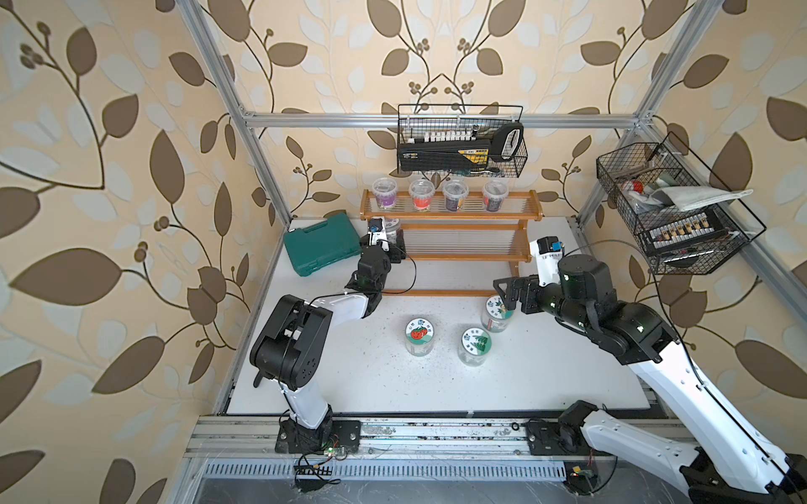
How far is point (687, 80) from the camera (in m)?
0.797
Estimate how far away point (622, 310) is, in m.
0.469
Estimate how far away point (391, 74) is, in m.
0.850
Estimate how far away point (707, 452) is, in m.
0.411
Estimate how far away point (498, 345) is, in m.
0.935
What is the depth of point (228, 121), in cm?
90.6
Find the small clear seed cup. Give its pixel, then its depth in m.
(455, 191), 0.819 m
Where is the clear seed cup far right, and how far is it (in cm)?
(494, 192), 81.1 cm
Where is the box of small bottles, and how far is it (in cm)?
(687, 230), 67.9 cm
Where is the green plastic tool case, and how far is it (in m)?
(312, 248), 1.102 m
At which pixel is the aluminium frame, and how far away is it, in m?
(238, 121), 0.923 m
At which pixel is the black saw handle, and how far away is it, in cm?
(499, 136), 85.6 cm
